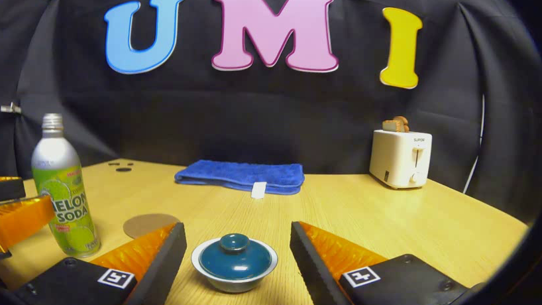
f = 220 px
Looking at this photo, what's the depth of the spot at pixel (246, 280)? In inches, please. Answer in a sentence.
The range from the camera to the spot at pixel (246, 280) is 6.1 inches.
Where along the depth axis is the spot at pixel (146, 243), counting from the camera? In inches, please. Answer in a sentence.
The photo places the spot at pixel (146, 243) at a depth of 4.1 inches.
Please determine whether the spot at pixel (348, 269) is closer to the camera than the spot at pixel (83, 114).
yes
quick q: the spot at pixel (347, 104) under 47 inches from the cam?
yes
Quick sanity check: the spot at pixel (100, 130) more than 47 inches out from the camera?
no
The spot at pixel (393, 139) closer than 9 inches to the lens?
no
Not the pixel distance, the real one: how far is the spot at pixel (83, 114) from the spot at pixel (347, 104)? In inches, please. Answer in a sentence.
The actual distance between the spot at pixel (83, 114) and the spot at pixel (347, 104) is close to 40.6 inches.
